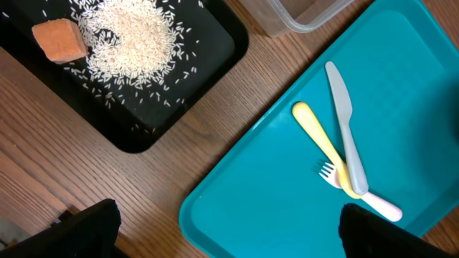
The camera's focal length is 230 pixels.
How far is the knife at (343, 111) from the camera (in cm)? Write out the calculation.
Actual span: about 18.0 cm
Endpoints: (333, 63), (362, 194)
Apparent span = sqrt((362 - 333)^2 + (194 - 63)^2) = 134 px
Depth = focal length * actual span / apparent span = 230 * 18.0 / 134 = 30.9 cm
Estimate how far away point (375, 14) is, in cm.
28.2
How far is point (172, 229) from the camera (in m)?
0.318
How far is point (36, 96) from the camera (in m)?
0.267
